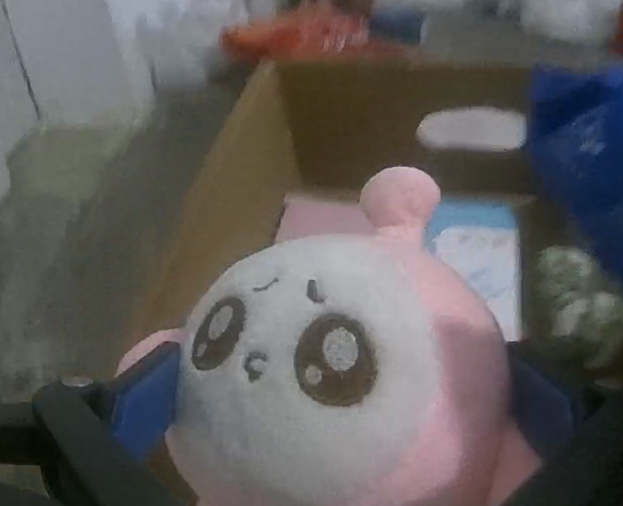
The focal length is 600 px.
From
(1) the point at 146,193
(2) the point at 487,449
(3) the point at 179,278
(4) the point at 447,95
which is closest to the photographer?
(2) the point at 487,449

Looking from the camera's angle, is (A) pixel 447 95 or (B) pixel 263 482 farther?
(A) pixel 447 95

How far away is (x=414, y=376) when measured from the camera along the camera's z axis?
0.396 feet

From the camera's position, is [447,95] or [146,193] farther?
[146,193]

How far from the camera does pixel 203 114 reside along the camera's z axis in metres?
1.351

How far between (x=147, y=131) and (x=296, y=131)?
38.42 inches

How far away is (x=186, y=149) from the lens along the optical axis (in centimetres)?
126.0

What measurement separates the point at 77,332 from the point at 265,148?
0.663 metres

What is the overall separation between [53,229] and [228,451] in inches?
43.74

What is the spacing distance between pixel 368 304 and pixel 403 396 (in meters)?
0.023

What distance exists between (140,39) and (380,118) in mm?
1096

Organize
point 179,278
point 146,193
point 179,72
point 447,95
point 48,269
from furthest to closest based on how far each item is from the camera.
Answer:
point 179,72, point 146,193, point 48,269, point 447,95, point 179,278

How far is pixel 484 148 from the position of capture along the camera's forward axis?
42.2 centimetres

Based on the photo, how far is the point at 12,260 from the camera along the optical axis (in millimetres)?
1068

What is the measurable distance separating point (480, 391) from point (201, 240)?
222 millimetres

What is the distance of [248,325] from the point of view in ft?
0.441

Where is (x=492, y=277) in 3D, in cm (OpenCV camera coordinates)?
(11.6, 1.6, 37.2)

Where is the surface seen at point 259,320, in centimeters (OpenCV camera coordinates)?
(-1.2, 1.5, 13.4)

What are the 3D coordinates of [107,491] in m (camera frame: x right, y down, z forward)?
(-0.026, 0.031, 0.069)

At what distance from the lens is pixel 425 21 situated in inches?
64.10

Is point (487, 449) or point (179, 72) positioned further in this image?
point (179, 72)

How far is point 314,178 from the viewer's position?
1.542 feet

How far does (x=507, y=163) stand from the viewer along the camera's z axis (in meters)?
0.423
